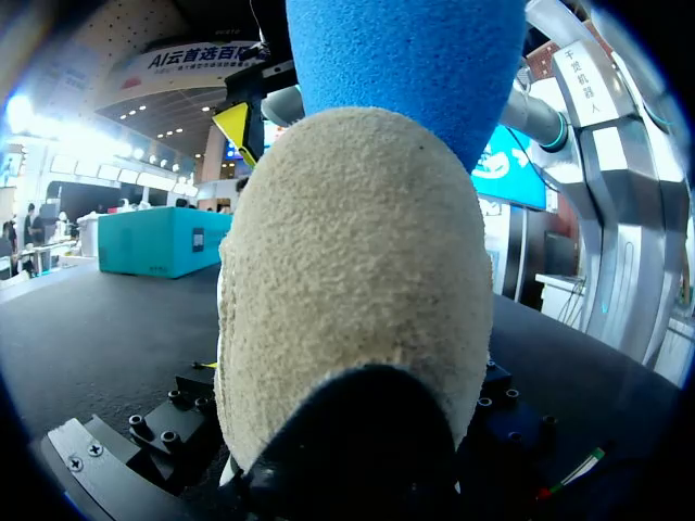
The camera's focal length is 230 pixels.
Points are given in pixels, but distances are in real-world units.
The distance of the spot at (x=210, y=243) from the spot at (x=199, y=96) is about twenty feet.
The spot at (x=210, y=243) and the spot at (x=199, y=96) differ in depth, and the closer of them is the spot at (x=210, y=243).
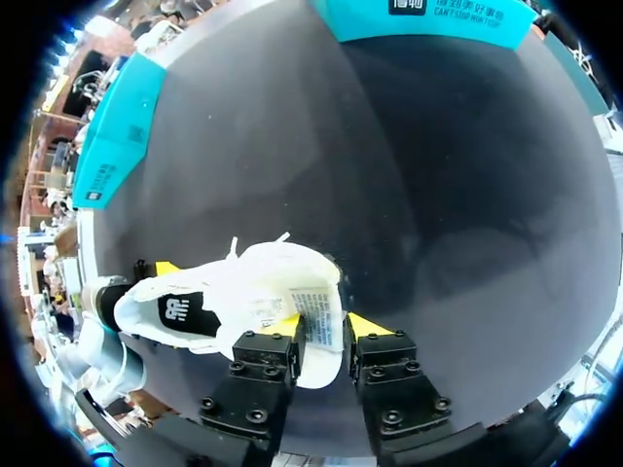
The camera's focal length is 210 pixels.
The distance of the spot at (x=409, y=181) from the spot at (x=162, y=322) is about one foot.
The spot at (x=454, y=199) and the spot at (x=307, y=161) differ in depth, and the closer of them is the spot at (x=454, y=199).
